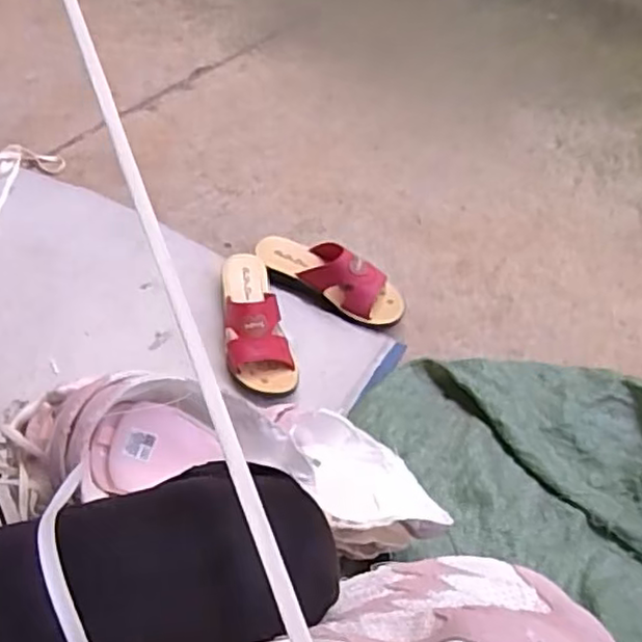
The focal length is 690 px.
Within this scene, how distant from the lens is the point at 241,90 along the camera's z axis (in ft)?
4.274

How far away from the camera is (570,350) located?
1.011m

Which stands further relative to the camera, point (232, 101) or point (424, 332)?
point (232, 101)

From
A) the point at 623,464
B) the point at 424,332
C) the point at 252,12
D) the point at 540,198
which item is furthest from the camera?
the point at 252,12

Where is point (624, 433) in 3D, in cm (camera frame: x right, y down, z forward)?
(37.4, 14.5, 90.9)

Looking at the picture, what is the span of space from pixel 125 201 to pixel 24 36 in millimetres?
506

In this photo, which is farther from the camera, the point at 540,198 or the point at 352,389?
the point at 540,198

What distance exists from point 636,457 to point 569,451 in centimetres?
7.8

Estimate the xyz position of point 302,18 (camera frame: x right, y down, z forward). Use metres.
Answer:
(-0.049, -0.637, 1.502)

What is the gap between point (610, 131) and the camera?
4.400ft

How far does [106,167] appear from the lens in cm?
117.1

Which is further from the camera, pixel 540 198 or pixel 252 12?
pixel 252 12

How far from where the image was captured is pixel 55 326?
92.9cm

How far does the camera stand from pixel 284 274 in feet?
3.269

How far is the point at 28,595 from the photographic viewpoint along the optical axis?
304 mm

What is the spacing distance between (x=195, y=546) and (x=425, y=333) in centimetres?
73.4

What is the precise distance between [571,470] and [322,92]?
81.4cm

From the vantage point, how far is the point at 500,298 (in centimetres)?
105.8

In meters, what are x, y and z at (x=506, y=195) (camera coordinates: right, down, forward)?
(0.295, -0.201, 1.188)

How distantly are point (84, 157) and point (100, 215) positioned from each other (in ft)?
0.560

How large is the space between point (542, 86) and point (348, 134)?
414 millimetres

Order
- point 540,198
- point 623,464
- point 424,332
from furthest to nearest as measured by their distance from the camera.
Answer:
point 540,198 → point 424,332 → point 623,464

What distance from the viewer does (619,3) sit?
165.2cm
